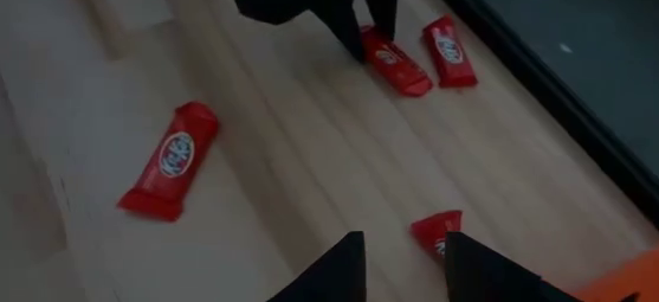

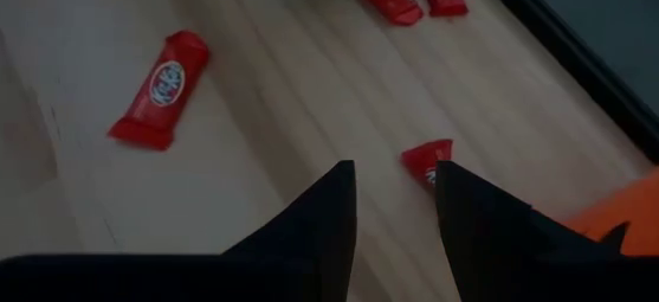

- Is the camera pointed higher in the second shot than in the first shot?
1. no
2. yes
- 1
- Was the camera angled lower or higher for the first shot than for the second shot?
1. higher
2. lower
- 1
